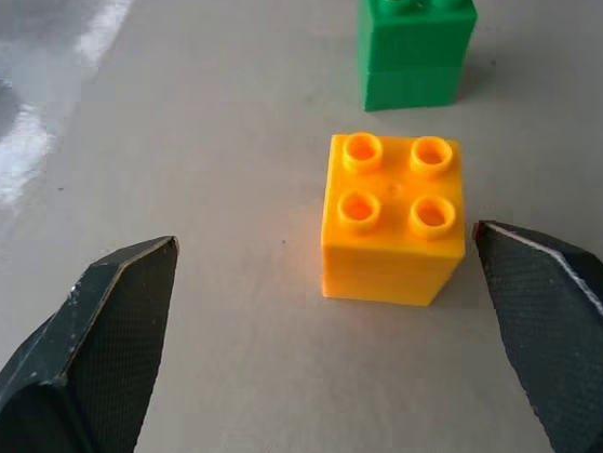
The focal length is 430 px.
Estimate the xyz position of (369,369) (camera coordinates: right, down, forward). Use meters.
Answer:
(0.018, 0.038, 0.114)

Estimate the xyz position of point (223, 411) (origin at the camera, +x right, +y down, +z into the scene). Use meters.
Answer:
(-0.020, 0.048, 0.110)

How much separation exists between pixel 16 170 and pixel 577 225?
7.25 inches

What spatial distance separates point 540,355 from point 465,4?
10.1 centimetres

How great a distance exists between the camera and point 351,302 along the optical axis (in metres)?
0.122

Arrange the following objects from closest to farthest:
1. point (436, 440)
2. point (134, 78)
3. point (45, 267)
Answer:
point (436, 440), point (45, 267), point (134, 78)

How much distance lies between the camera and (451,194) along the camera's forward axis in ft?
0.319

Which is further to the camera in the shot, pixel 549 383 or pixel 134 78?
pixel 134 78

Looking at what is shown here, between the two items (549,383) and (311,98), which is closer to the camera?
(549,383)

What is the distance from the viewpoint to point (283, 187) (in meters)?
0.139

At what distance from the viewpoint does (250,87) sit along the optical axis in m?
0.159

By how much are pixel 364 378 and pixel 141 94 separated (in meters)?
0.129

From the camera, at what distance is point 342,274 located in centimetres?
10.8

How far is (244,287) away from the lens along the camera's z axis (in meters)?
0.125

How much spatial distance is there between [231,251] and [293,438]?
5.5 centimetres

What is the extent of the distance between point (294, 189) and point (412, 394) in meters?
0.069

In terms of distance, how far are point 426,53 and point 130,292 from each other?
0.368 ft

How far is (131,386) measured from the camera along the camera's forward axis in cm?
7.2

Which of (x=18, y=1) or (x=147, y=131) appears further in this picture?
(x=18, y=1)

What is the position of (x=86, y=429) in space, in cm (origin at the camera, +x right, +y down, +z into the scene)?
(-3.1, 2.9, 6.0)

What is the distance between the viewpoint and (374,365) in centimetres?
11.4

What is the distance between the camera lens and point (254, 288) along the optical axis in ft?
0.410

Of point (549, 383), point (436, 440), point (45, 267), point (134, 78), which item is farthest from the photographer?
point (134, 78)
